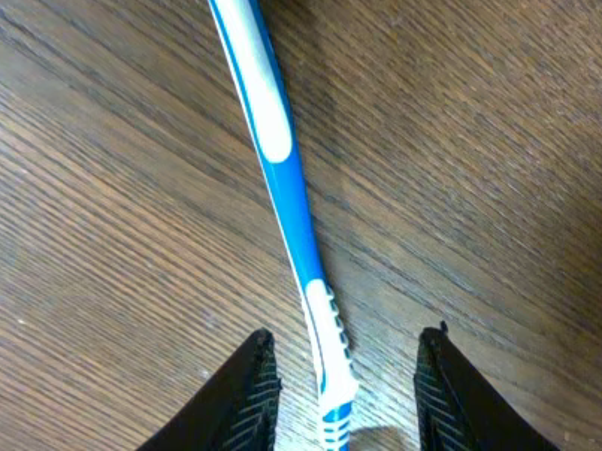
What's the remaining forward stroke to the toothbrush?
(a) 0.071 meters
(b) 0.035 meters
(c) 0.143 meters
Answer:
b
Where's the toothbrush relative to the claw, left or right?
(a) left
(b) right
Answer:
a
